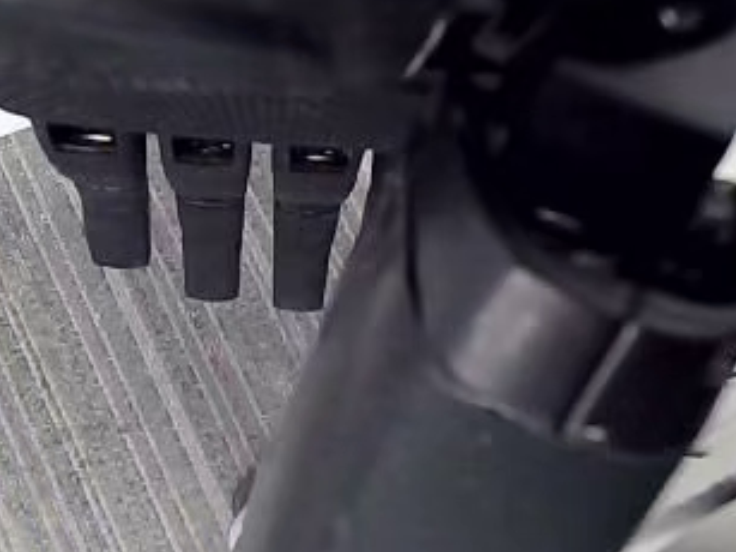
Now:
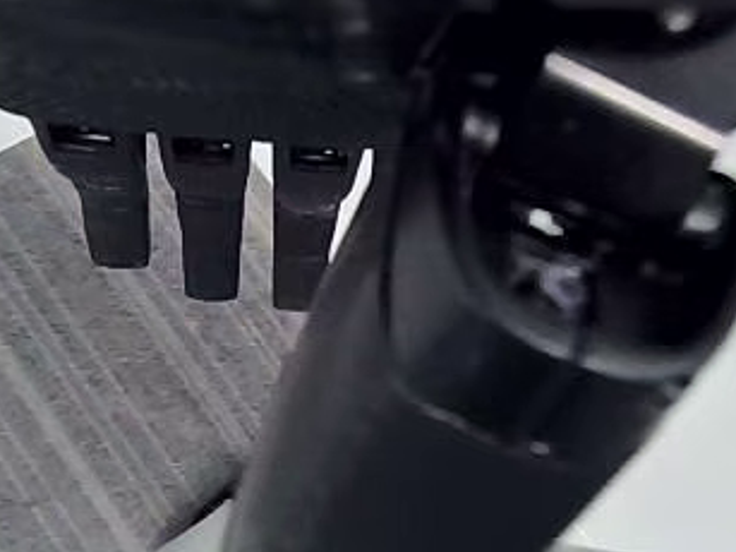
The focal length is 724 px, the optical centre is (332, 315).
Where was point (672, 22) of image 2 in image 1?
on the gripper
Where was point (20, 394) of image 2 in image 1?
[128, 325]
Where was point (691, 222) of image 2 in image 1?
on the gripper
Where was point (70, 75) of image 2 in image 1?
on the gripper
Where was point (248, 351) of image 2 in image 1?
hidden
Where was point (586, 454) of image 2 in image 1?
on the gripper
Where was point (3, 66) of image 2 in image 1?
on the gripper
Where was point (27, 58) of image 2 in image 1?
on the gripper
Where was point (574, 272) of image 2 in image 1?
on the gripper
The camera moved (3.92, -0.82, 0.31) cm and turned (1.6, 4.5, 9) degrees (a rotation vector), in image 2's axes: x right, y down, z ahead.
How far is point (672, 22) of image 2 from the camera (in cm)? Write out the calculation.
Match in image 1: it moves with the camera, so can't triangulate
Estimated depth: about 5.0 cm
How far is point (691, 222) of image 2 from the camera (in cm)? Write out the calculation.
Match in image 1: it moves with the camera, so can't triangulate
Estimated depth: about 5.3 cm
